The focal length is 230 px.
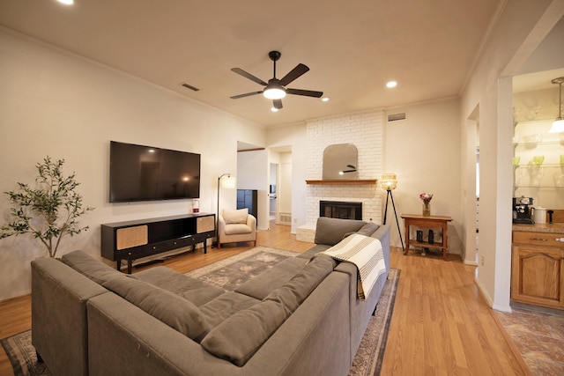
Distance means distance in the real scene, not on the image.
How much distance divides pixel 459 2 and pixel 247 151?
5.50 m

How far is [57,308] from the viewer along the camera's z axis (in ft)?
4.03

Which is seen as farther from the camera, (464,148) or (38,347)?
(464,148)

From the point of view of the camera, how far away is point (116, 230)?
295 cm

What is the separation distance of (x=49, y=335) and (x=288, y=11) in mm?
3062

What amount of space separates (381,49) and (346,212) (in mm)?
3289

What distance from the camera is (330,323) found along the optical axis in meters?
1.09

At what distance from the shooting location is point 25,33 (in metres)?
2.51

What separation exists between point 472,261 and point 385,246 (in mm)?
2173

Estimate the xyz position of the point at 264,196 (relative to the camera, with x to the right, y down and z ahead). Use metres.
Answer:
(-0.49, 0.25, 6.45)

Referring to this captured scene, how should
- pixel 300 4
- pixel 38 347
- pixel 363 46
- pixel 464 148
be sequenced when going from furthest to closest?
pixel 464 148 > pixel 363 46 > pixel 300 4 > pixel 38 347

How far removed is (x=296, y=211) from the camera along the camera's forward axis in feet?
19.6

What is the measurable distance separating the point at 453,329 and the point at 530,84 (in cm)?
300

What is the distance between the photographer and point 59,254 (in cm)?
283

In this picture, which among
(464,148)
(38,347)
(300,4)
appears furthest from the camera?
(464,148)

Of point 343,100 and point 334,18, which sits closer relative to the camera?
point 334,18

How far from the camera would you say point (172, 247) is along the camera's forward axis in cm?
357

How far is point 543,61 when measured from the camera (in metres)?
2.25

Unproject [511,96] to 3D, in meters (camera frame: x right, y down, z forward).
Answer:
(2.22, -0.89, 2.20)

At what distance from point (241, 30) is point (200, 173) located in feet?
9.18

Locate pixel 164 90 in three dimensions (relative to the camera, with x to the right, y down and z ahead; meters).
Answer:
(-2.01, -1.67, 3.88)

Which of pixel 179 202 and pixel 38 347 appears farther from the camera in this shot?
pixel 179 202

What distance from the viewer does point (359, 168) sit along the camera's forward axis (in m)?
5.02
